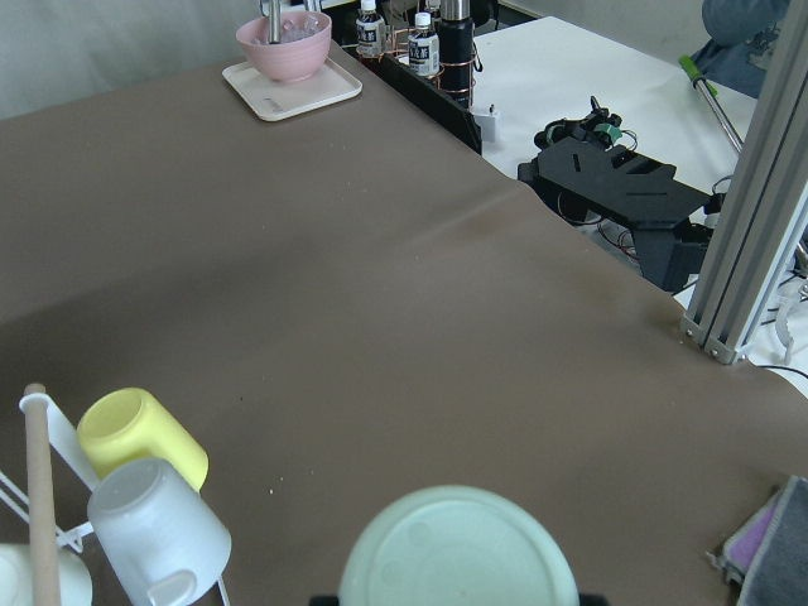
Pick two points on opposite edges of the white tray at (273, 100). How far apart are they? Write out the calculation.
Actual span: about 25.8 cm
Edges: (238, 92), (361, 86)
Span in pixels = sqrt((361 - 238)^2 + (92 - 86)^2) = 123 px
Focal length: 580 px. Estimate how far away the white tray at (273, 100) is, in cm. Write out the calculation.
Distance = focal length * actual span / span in pixels = 580 * 25.8 / 123 = 121.7 cm
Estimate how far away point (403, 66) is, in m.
1.150
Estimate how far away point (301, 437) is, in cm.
58.9
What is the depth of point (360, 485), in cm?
54.4
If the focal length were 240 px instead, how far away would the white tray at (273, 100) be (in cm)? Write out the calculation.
Distance = focal length * actual span / span in pixels = 240 * 25.8 / 123 = 50.3 cm
